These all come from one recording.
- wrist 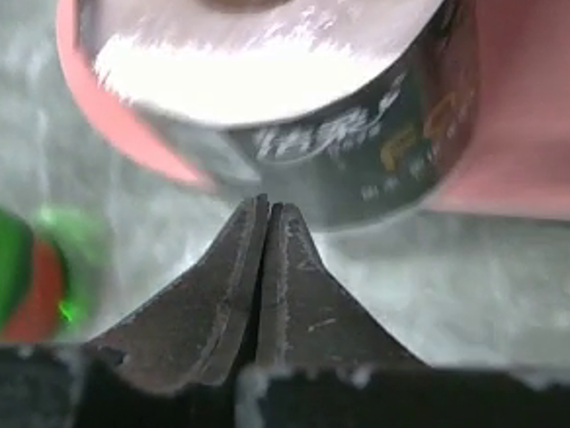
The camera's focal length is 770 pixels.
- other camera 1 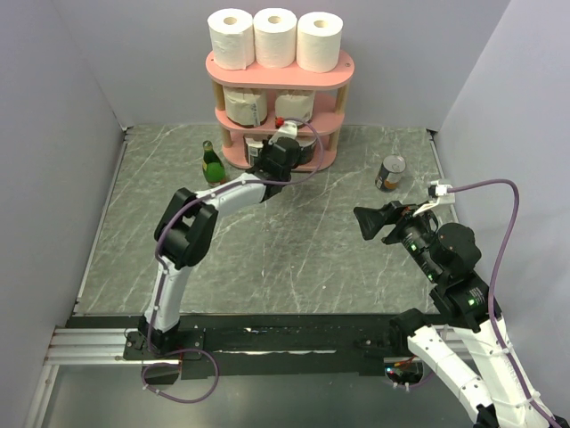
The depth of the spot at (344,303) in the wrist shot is 10 cm.
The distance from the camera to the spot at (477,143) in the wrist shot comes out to 26 cm.
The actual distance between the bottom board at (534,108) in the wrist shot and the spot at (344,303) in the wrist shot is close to 18 cm.
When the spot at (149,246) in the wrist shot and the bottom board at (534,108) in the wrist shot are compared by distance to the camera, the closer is the bottom board at (534,108) in the wrist shot.
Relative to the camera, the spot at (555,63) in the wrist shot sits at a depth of 26 cm.
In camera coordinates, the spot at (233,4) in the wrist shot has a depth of 17 cm.
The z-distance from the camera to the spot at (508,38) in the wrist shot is 26 cm.
